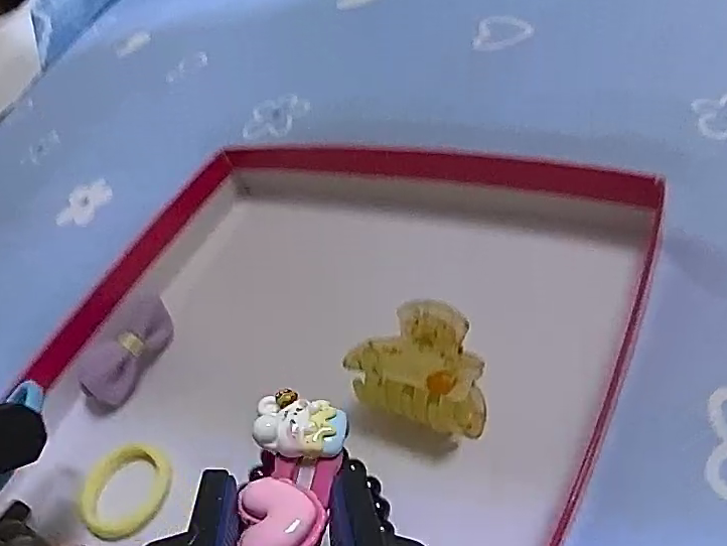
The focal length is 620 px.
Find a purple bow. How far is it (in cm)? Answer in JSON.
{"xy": [110, 367], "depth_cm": 24.0}
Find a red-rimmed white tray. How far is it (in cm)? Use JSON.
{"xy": [283, 258], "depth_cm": 26.7}
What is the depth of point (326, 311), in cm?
23.7
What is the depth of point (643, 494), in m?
0.143
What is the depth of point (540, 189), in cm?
21.0
